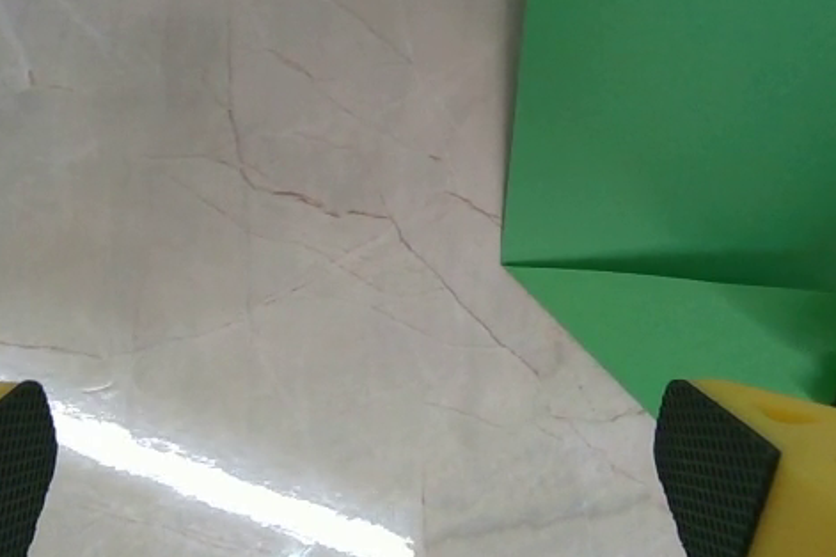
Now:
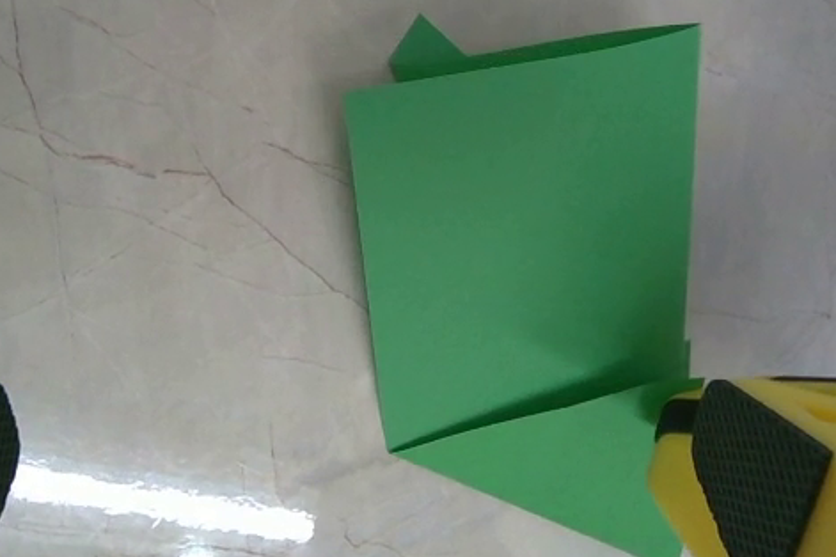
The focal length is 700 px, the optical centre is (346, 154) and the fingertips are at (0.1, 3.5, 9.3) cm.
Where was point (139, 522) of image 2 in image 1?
[291, 547]
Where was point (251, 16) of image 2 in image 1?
[445, 67]
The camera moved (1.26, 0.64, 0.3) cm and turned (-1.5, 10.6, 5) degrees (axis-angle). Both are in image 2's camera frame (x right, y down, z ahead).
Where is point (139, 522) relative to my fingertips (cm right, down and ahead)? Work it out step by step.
In image 1: (291, 547)
Lens distortion: small
Corrected for the turn = (291, 547) rotated by (1.5, -10.6, -5) degrees = (194, 543)
Parallax in x = 194 - 139 = 55 px
Pixels from centre = 194 - 346 = -152 px
Depth = (focal length · move right - pixels from centre · move ahead) / parallax = (700 · 1.26 - (-152) · 0.3) / 55 = (882 - (-45.6)) / 55 = 927.6 / 55 = 16.9 cm
Right of the camera ≈ -5.1 cm
Down from the camera ≈ 9.0 cm
From the fingertips = (right, down, depth) - fingertips = (-5.1, 9.0, 16.9) - (0.1, 3.5, 9.3) = (-5.2, 5.5, 7.6) cm
Is that point where the fingertips would close? no
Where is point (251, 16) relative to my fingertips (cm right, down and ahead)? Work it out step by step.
In image 1: (445, 67)
Lens distortion: small
Corrected for the turn = (445, 67) rotated by (1.5, -10.6, -5) degrees = (306, 46)
Parallax in x = 306 - 251 = 55 px
Pixels from centre = 306 - 346 = -40 px
Depth = (focal length · move right - pixels from centre · move ahead) / parallax = (700 · 1.26 - (-40) · 0.3) / 55 = (882 - (-12)) / 55 = 894 / 55 = 16.3 cm
Right of the camera = (x - centre x) · depth / focal length = (251 - 346) · 16.3 / 700 = -2.2 cm
Down from the camera = (y - centre y) · depth / focal length = (16 - 154) · 16.3 / 700 = -3.2 cm
From the fingertips = (right, down, depth) - fingertips = (-2.2, -3.2, 16.3) - (0.1, 3.5, 9.3) = (-2.3, -6.7, 7.0) cm
Is that point where the fingertips would close? no
